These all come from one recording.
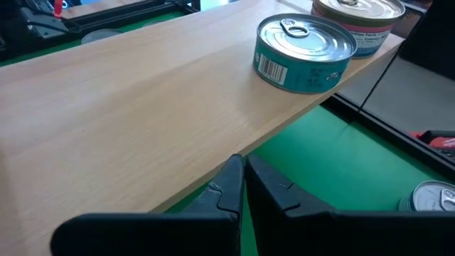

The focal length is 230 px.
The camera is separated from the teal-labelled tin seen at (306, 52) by 18.3 centimetres.
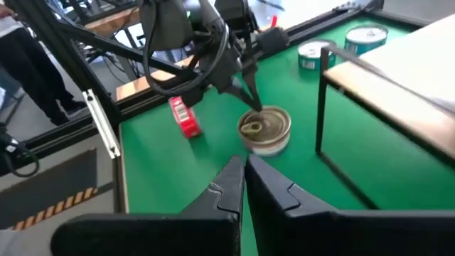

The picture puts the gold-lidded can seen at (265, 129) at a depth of 39.3 centimetres.
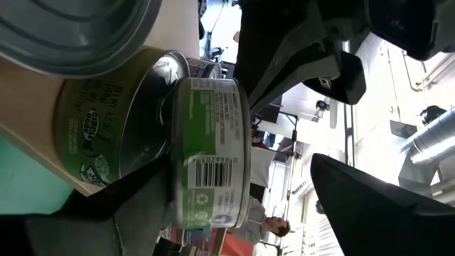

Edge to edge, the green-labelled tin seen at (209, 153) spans 3.2 centimetres.
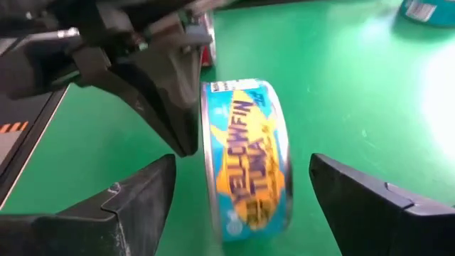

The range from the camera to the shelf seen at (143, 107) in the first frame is 17.9 centimetres.
